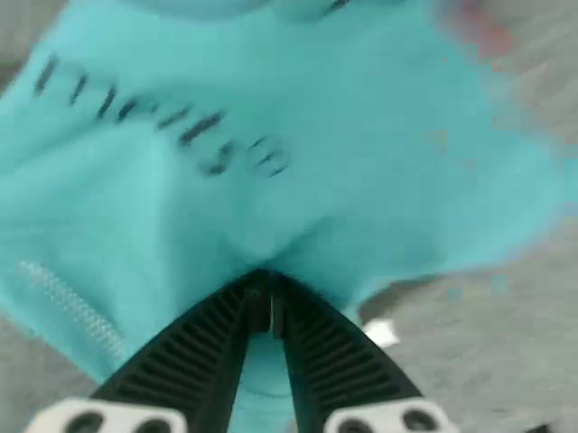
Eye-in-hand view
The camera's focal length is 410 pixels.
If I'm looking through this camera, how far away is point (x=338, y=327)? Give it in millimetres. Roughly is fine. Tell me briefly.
The camera is separated from point (x=338, y=327) by 105 mm.
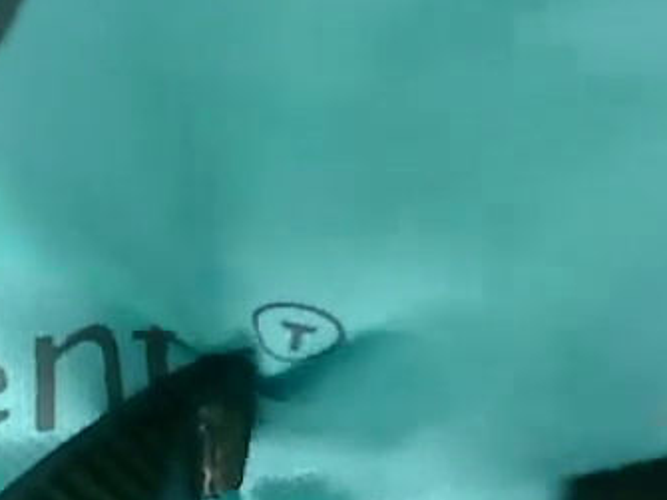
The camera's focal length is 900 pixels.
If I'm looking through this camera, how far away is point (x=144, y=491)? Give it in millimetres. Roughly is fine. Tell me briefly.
The camera is separated from point (x=144, y=491) by 101 mm.
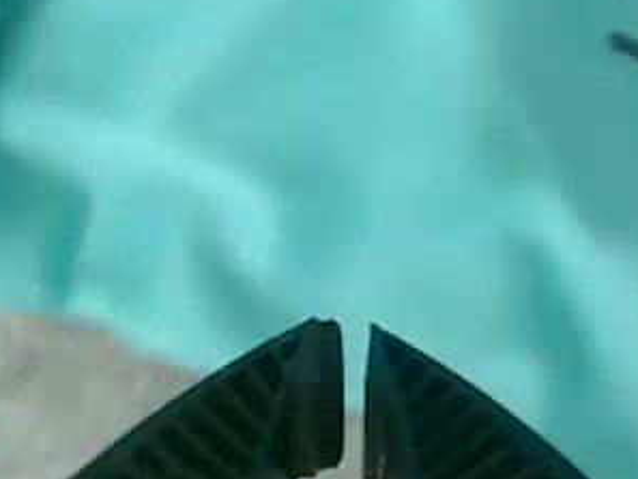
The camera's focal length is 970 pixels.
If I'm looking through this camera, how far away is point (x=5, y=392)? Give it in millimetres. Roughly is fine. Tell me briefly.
The camera is separated from point (x=5, y=392) by 196 mm.
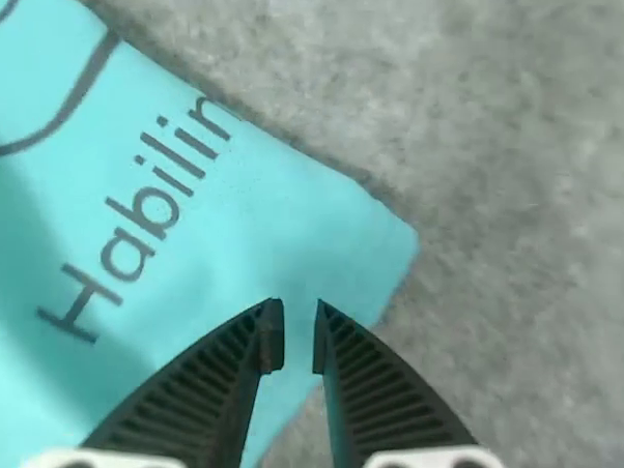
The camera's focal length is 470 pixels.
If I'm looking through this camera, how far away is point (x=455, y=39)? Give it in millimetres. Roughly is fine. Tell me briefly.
The camera is separated from point (x=455, y=39) by 148 mm.
